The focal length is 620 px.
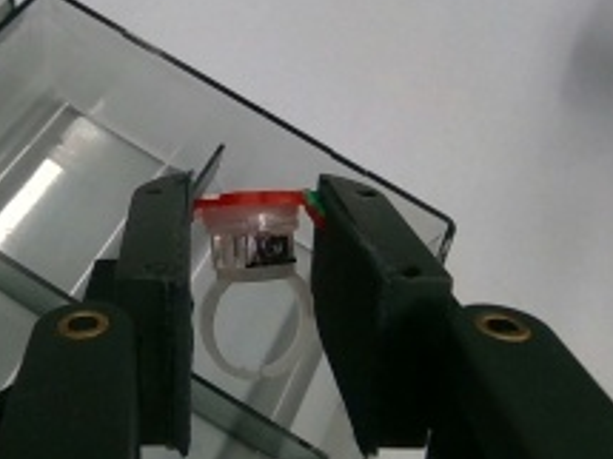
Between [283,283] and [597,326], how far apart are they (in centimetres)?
10.8

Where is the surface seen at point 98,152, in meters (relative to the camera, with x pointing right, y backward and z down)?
(-0.064, -0.183, -0.024)

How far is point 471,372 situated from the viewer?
69 millimetres

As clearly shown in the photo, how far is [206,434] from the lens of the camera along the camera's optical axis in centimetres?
16.1

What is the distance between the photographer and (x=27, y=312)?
0.156m

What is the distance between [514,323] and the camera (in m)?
0.077

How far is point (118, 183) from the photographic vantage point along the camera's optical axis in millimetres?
181

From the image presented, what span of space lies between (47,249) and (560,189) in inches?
7.25

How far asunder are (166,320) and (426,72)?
0.652ft

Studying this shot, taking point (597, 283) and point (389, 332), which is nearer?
point (389, 332)

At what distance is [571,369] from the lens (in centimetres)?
7.0

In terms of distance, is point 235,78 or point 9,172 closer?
point 9,172

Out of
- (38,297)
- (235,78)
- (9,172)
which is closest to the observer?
(38,297)

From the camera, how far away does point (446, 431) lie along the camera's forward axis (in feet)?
0.253

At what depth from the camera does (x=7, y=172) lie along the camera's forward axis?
0.556 feet

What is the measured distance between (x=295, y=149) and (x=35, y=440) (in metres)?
0.118

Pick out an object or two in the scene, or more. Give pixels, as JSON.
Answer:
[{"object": "small ring", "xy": [252, 323]}]

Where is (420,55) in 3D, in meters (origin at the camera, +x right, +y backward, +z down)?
(0.044, -0.253, -0.070)
